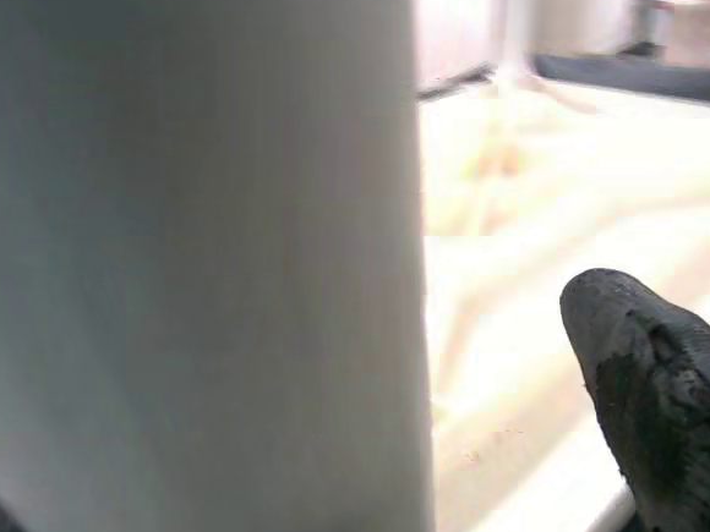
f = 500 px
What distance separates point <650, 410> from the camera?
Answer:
approximately 65 millimetres
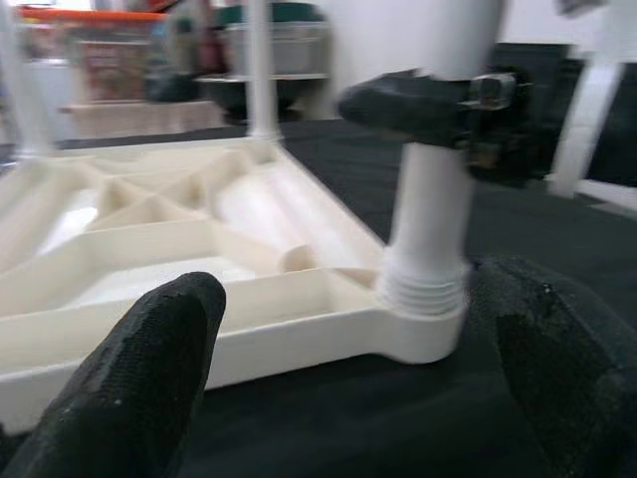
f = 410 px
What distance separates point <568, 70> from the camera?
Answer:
approximately 150 millimetres
